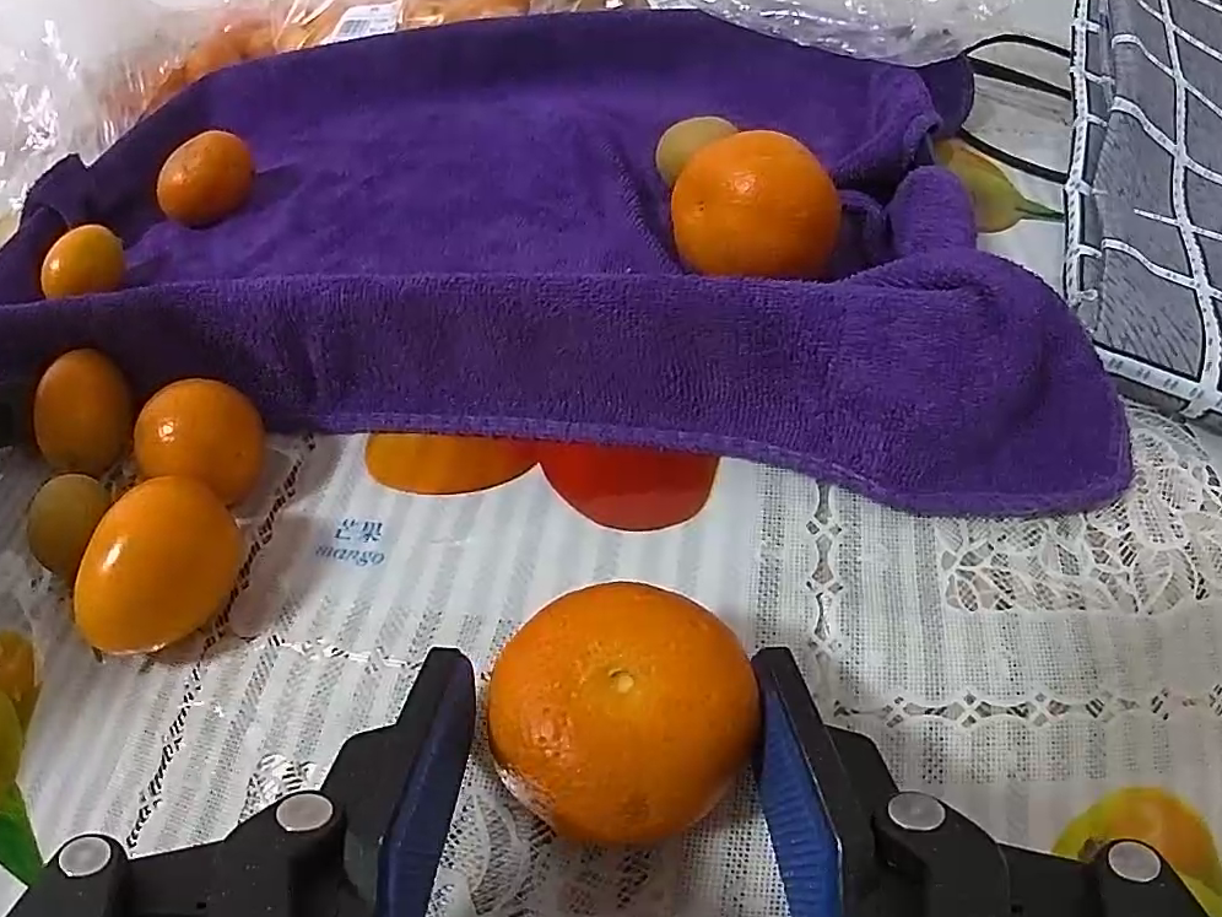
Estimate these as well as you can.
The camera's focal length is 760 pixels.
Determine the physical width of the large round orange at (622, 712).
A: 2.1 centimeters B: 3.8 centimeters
B
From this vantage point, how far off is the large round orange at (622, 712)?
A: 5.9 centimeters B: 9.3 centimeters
B
